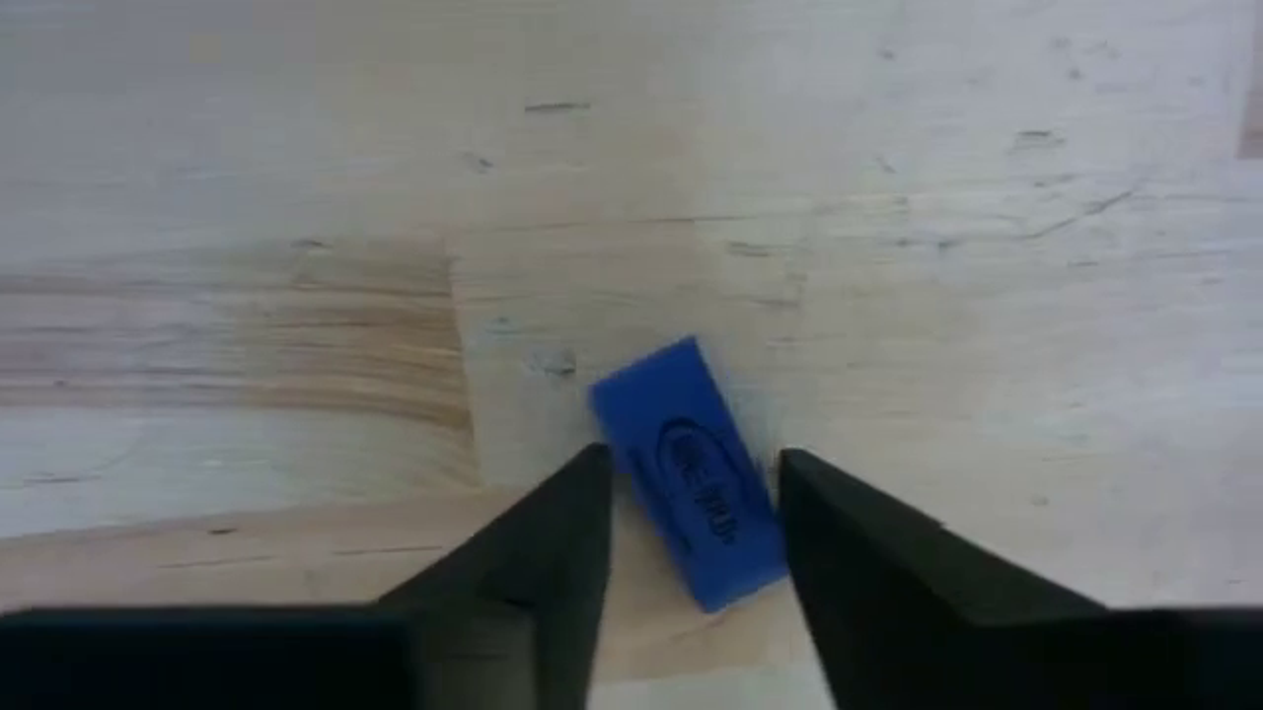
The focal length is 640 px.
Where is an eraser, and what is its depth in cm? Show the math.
Position in the image: (660, 407)
Edges: (637, 364), (748, 593)
Apparent span = √((748 − 637)² + (593 − 364)²) = 254 px
True span ≈ 4.1 cm
Distance = focal length × true span ÷ apparent span = 640 × 4.1 ÷ 254 = 10.3 cm
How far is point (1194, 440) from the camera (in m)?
0.117
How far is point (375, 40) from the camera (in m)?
0.085
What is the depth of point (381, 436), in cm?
10.2
